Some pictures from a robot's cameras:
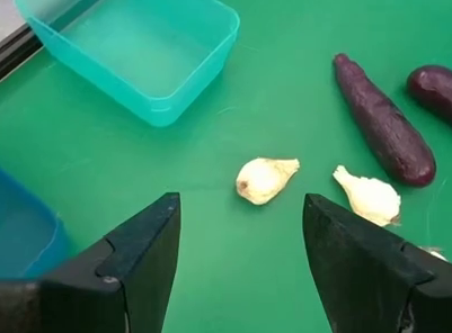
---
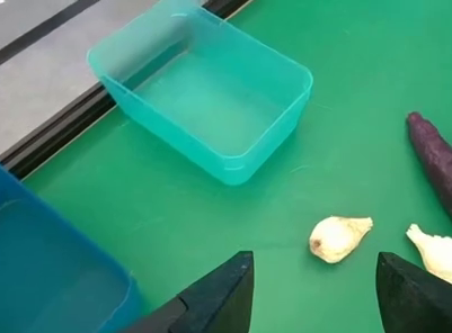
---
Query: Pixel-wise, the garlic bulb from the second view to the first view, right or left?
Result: Left.
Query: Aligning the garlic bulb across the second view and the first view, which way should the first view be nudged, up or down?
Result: Down.
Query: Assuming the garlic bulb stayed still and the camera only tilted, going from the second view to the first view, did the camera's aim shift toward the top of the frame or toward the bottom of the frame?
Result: Toward the bottom of the frame.
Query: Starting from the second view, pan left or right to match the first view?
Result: Right.
